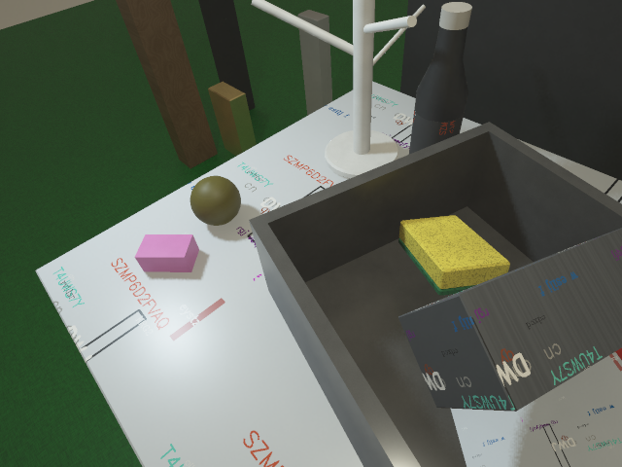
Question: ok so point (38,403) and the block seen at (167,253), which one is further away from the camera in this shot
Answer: Point (38,403)

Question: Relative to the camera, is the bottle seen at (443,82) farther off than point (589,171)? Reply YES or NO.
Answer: NO

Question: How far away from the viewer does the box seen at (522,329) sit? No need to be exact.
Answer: 0.22 metres

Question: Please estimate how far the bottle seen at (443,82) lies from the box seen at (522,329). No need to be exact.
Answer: 0.32 metres

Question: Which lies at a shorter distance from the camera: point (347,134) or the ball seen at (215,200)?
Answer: The ball seen at (215,200)

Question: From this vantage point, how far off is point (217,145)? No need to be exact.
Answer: 2.00 metres

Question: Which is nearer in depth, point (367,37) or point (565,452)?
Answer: Point (565,452)

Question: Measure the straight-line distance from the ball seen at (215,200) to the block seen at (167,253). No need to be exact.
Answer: 0.09 metres

